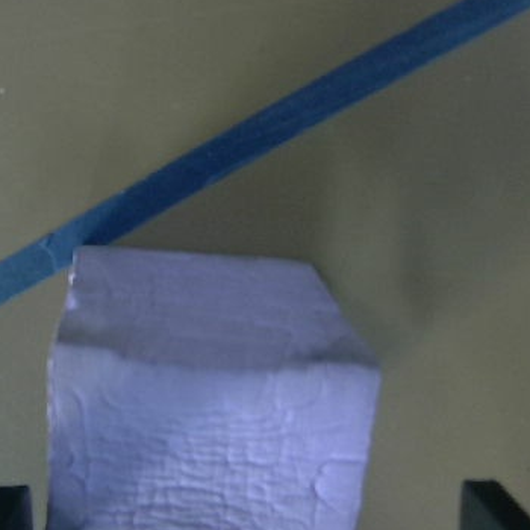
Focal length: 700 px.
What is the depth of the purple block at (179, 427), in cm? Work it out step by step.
True size: about 6.0 cm
Edges: (47, 423), (371, 434)
Size in the image = sqrt((371 - 47)^2 + (434 - 423)^2) = 324 px
Distance = focal length * true size / size in the image = 700 * 6.0 / 324 = 13.0 cm
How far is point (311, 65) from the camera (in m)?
0.171
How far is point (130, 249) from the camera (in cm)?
18.1
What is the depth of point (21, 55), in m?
0.165
